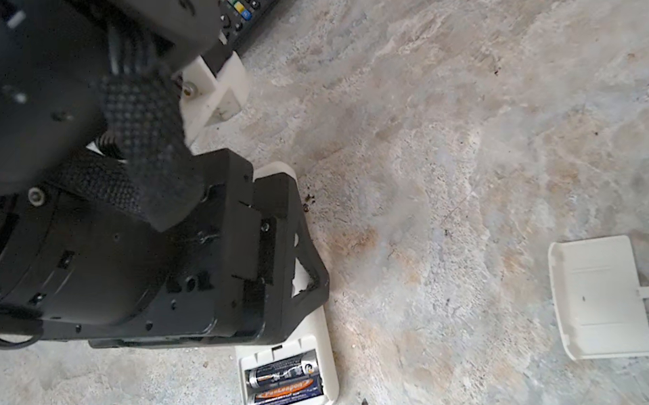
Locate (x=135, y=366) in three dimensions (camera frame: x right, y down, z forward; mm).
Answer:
(-123, 101, 314)

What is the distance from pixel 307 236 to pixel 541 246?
11.5cm

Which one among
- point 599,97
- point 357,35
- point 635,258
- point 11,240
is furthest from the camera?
point 357,35

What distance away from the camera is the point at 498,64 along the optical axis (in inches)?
9.67

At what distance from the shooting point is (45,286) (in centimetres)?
14.3

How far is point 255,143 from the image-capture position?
12.27 inches

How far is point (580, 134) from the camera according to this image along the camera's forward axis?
0.218 meters

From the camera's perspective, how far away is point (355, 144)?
0.906 ft

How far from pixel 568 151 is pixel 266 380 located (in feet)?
0.630

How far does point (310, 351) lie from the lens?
9.51 inches

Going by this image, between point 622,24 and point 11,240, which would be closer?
point 11,240

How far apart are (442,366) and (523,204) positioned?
0.086 meters

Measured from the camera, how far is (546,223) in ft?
0.708

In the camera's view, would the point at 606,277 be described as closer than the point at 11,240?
No

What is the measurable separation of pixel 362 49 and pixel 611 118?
0.150m

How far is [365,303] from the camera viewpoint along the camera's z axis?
0.250m

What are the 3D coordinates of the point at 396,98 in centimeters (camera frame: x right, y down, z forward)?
(4.4, -5.8, 27.0)

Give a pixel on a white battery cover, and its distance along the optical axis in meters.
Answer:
(601, 297), 0.197 meters
